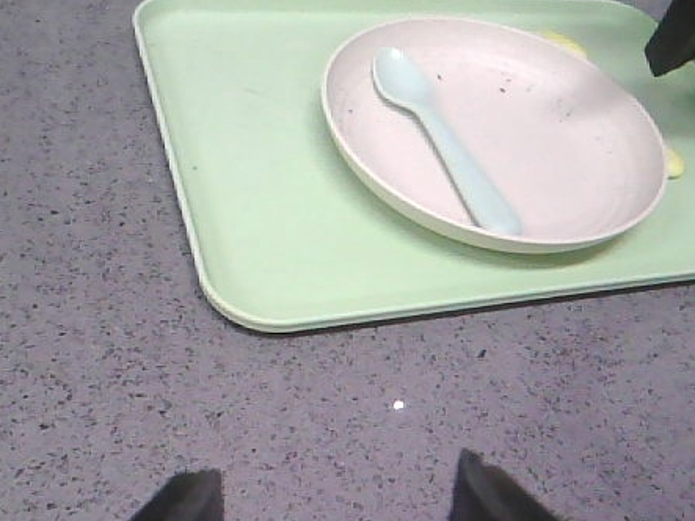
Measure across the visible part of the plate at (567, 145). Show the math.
Real span ≈ 19.3 cm
Edges: (323, 91), (664, 181)
Span in the image = sqrt((664 - 323)^2 + (181 - 91)^2) = 353 px
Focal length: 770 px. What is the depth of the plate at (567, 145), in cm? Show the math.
Distance from the camera = focal length * real span / span in the image = 770 * 19.3 / 353 = 42.1 cm
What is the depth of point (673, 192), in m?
0.461
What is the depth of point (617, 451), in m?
0.341
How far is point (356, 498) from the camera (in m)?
0.305
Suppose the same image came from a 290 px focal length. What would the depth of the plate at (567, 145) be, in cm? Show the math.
Distance from the camera = focal length * real span / span in the image = 290 * 19.3 / 353 = 15.9 cm
